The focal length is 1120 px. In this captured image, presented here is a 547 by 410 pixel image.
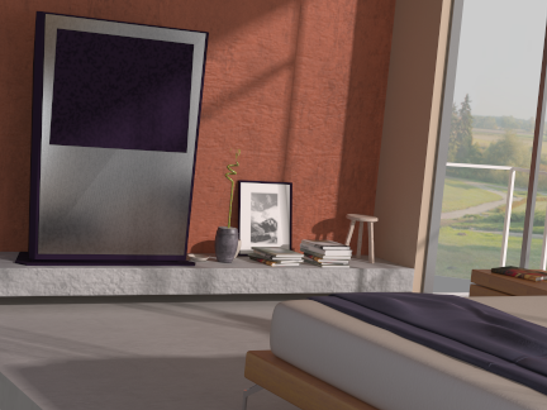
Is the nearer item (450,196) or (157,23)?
(157,23)

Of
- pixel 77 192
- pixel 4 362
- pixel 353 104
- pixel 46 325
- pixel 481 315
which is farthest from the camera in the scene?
pixel 353 104

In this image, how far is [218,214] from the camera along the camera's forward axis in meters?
8.22

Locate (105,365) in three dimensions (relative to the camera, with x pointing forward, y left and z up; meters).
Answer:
(5.90, 0.87, -0.83)

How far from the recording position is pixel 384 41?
875 cm

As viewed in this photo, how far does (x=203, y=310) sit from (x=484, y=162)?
18296 mm

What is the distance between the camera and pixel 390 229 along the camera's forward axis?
28.7 ft

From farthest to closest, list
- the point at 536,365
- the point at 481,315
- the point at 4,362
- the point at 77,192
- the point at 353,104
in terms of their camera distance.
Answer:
the point at 353,104
the point at 77,192
the point at 4,362
the point at 481,315
the point at 536,365

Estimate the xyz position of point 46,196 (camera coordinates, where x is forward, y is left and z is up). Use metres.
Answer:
(7.04, 1.43, 0.05)

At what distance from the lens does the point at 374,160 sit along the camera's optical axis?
349 inches

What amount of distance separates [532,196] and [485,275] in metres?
1.24

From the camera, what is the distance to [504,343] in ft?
14.8

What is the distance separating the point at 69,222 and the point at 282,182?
6.27 feet

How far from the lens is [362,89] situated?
8.71 meters

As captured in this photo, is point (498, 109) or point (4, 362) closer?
point (4, 362)

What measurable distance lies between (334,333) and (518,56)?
20977 mm

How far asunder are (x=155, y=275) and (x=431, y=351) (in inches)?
129

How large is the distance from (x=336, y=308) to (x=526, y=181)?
20.6 m

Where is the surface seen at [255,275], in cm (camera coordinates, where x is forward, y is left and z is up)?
(777, 13, -48)

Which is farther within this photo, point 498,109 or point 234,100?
point 498,109

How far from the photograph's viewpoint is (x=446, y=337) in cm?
463

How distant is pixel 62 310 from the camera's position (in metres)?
7.09

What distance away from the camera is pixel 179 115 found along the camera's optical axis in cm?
747
